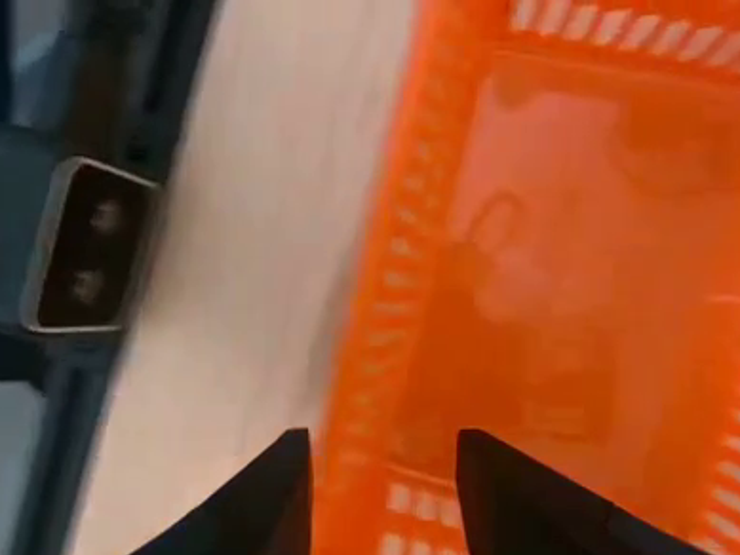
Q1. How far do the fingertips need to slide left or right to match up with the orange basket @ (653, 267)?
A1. 3.0 in right.

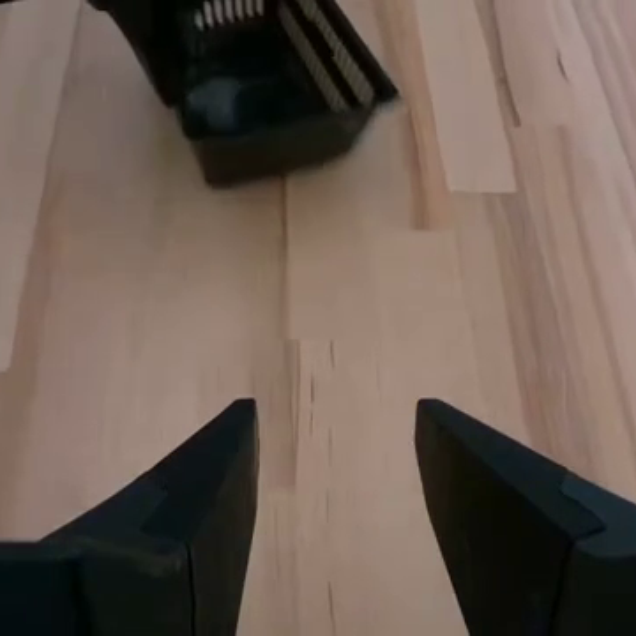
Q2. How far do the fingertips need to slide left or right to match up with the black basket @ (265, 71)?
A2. 1.1 in left.

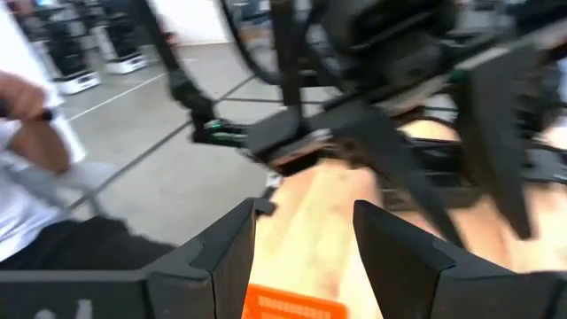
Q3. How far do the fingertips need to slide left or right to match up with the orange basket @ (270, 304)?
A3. 0.9 in left.

